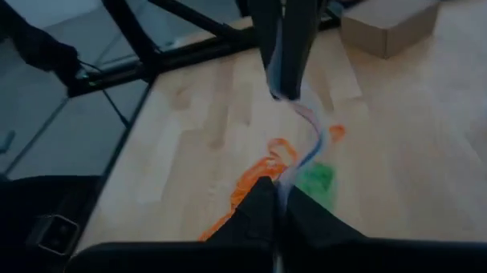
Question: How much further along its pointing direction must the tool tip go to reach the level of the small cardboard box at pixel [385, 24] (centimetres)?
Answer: The forward distance from the fingertips along the gripper's pointing direction to the small cardboard box at pixel [385, 24] is 34.0cm.

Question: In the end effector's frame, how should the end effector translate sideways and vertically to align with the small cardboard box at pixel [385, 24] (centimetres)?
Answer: In the tool frame, pointing the fingers straight at the small cardboard box at pixel [385, 24] calls for a shift of 20.4cm right and 9.1cm up.

